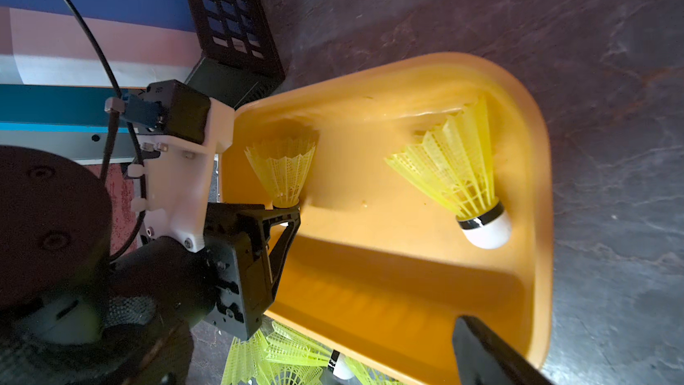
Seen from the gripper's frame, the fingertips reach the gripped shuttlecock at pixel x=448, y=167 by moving 0.067 m right, 0.026 m up and 0.073 m forward.
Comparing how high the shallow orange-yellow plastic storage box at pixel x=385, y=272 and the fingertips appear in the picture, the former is higher.
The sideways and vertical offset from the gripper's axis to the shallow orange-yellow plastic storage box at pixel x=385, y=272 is 0.052 m right and 0.080 m down.
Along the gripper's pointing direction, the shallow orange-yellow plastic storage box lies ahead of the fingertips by 0.110 m.
